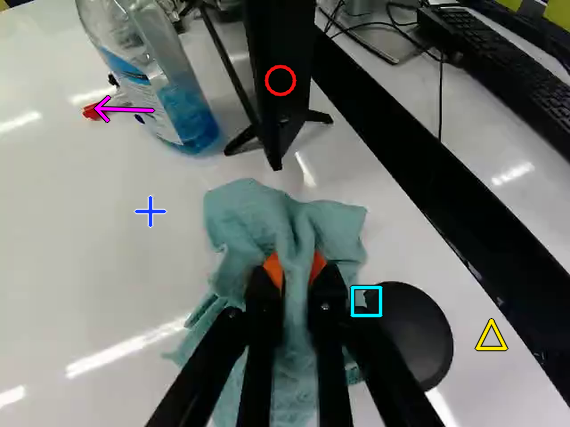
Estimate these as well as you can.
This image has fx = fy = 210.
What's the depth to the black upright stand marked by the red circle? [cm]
14.8
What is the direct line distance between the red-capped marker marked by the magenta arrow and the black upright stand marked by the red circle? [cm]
31.5
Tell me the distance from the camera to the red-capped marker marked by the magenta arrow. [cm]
29.6
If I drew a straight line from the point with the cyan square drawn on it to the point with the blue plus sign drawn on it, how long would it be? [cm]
25.1
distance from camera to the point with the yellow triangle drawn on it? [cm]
18.9
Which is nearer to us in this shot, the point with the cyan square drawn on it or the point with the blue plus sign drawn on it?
point with the cyan square drawn on it
